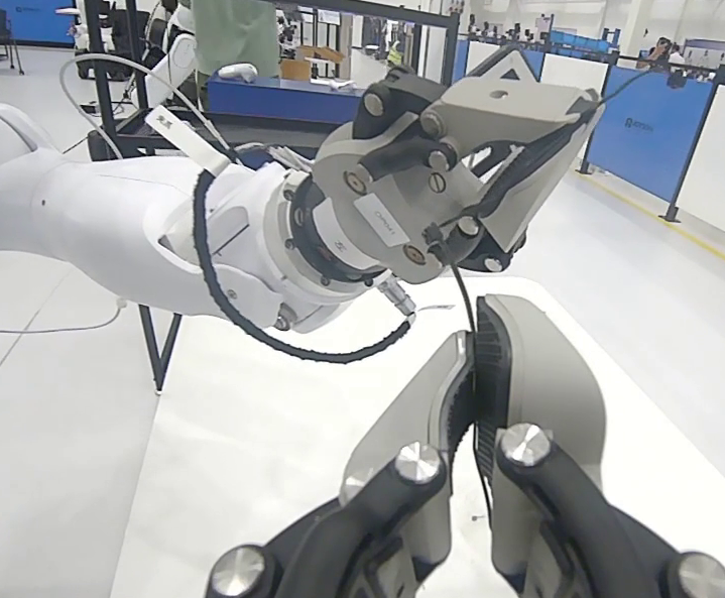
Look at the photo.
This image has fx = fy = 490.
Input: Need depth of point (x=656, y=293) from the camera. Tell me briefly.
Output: The range from the camera to point (x=656, y=293) is 2.61 m.
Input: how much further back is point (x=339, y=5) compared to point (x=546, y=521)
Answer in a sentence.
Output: Along the viewing axis, point (x=339, y=5) lies beyond point (x=546, y=521) by 1.26 m.
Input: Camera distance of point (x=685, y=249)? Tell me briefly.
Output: The camera sees point (x=685, y=249) at a depth of 3.31 m.
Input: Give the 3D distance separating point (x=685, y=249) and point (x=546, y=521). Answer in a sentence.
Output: Measured point to point, point (x=685, y=249) and point (x=546, y=521) are 4.07 m apart.
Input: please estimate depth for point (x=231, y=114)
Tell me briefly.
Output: The camera sees point (x=231, y=114) at a depth of 1.66 m.
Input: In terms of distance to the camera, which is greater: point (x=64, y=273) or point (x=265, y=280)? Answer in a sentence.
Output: Between point (x=64, y=273) and point (x=265, y=280), the more distant from the lens is point (x=64, y=273).
